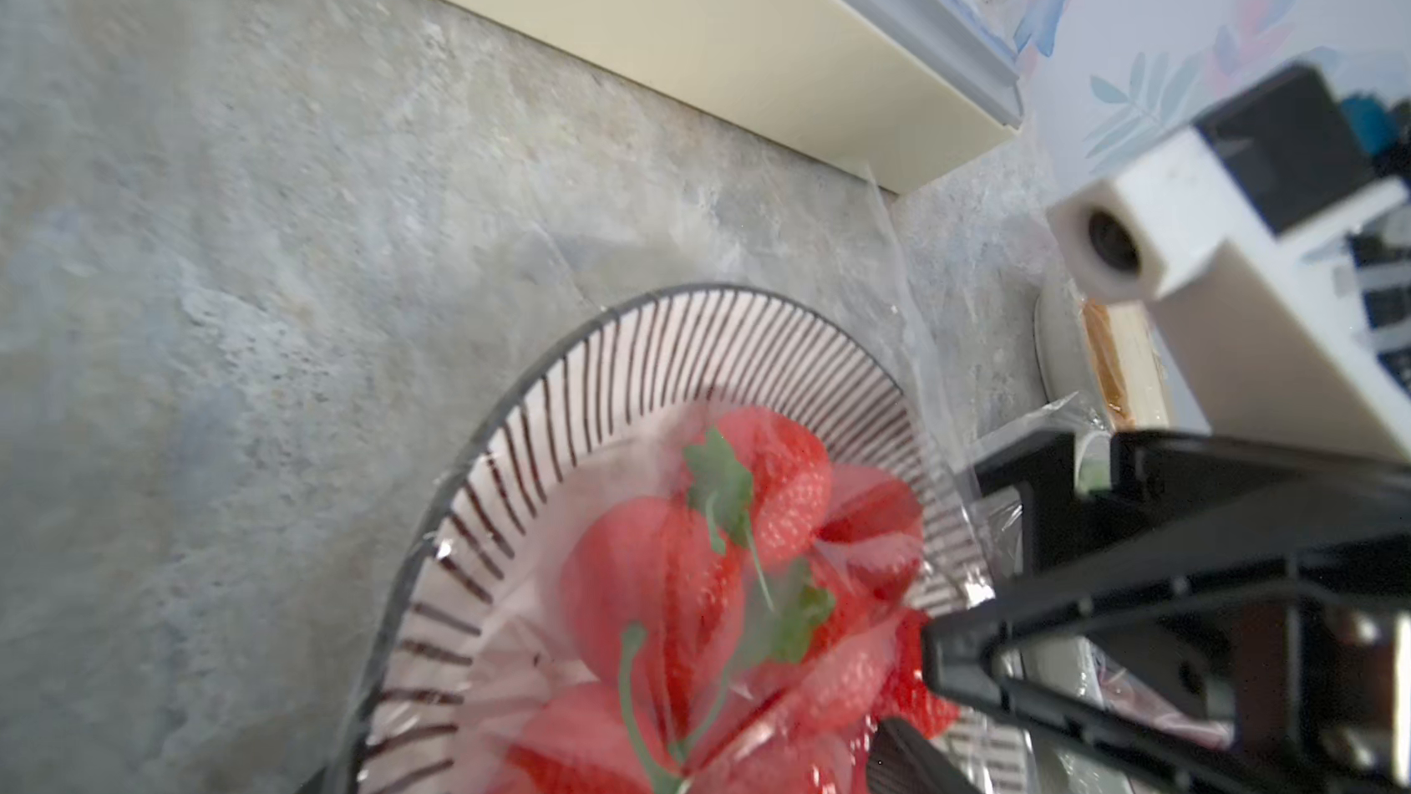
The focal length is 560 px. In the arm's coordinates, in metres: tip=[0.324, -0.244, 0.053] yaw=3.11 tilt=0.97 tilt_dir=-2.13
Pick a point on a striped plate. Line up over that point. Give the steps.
Striped plate: at (690, 347)
Going straight down, the gripper lands at: (538, 711)
Gap right in the picture ≈ 0.027 m
Gap up in the picture ≈ 0.082 m
Picture right, in the arm's axes = (cos(yaw), sin(yaw)) = (cos(3.11), sin(3.11)) = (-1.000, 0.032)
Picture up, in the arm's axes = (-sin(yaw), cos(yaw)) = (-0.032, -1.000)
Move = gap right * picture right + gap up * picture up = 0.027 * (-1.000, 0.032) + 0.082 * (-0.032, -1.000) = (-0.030, -0.081) m
Goal = tip + move = (0.324, -0.244) + (-0.030, -0.081) = (0.294, -0.325) m
Length of the move = sqrt((-0.030)^2 + (-0.081)^2) = 0.086 m
Lined up before the move (within 0.02 m)? 0.086 >= 0.02, so no
